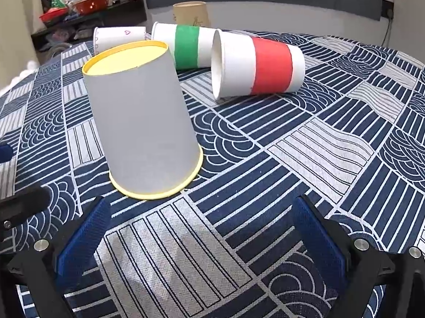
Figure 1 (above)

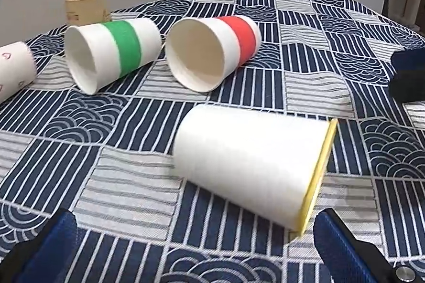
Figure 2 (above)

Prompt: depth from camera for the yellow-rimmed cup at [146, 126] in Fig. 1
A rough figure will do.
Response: Around 12cm.

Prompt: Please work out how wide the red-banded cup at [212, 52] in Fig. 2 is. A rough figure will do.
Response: Around 7cm.

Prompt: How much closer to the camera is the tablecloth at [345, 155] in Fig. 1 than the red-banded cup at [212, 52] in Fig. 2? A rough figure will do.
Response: 11cm.

